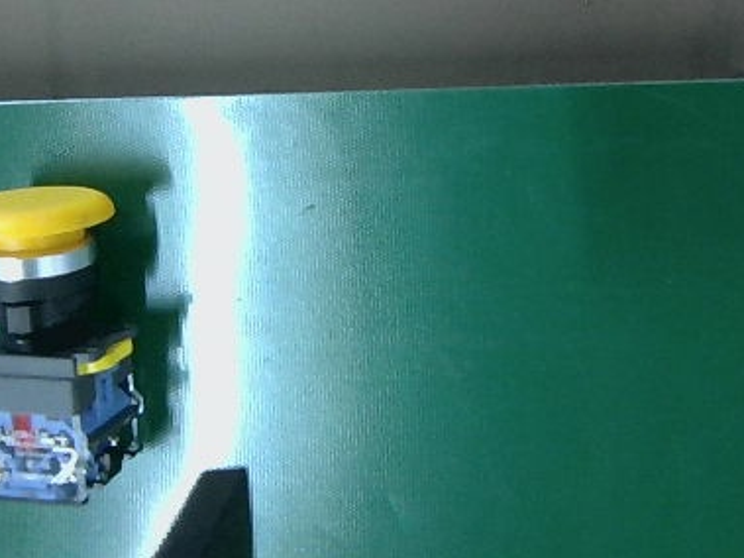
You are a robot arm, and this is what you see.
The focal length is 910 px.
How far forward until the jaws are level with the yellow-capped button near <30, 223> (cm)? Return JSON.
Answer: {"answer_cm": 7.9}
Left or right: which way must the jaws travel to line up with the yellow-capped button near <30, 223>? Return JSON.
Answer: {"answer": "left"}
